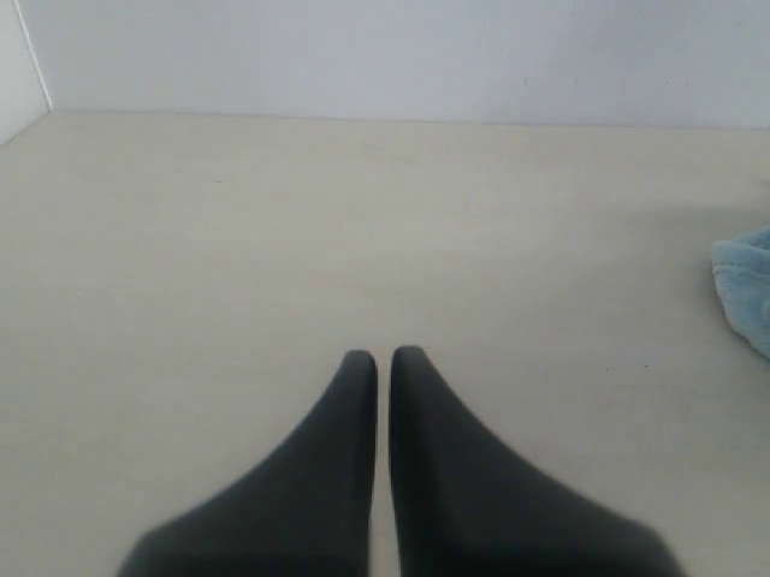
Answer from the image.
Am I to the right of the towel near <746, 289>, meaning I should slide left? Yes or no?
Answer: no
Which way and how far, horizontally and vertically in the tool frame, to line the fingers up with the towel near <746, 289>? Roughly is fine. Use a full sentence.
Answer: The in-plane displacement from the gripper axis to the towel near <746, 289> amounts to 24 cm right and 8 cm down.
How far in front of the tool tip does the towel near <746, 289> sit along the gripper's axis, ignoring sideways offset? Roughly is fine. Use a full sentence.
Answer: The forward distance from the fingertips along the gripper's axis to the towel near <746, 289> is 26 cm.
